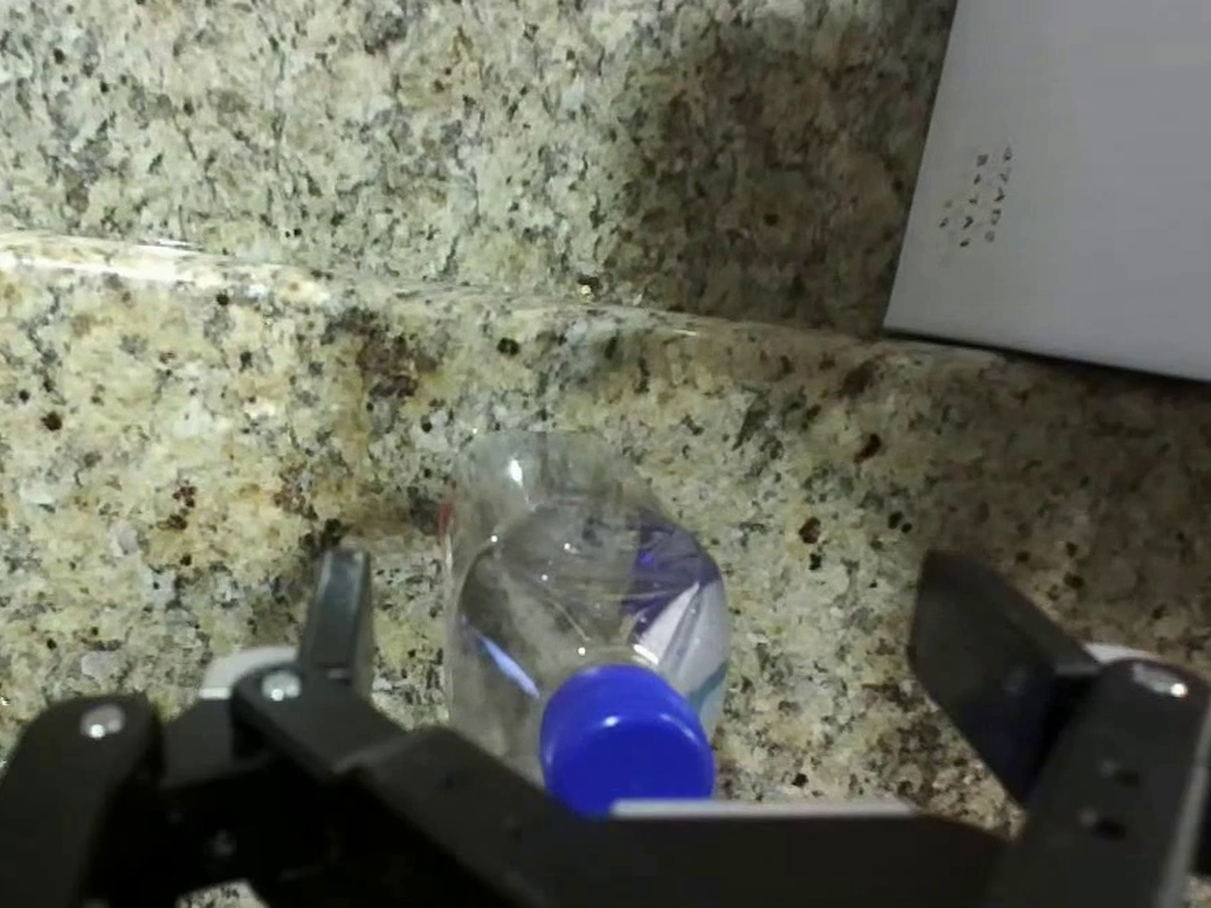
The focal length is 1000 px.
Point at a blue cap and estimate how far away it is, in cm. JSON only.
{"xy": [623, 737], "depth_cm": 16.9}
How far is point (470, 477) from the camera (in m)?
0.33
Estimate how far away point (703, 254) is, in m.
0.44
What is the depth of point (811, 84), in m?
0.43
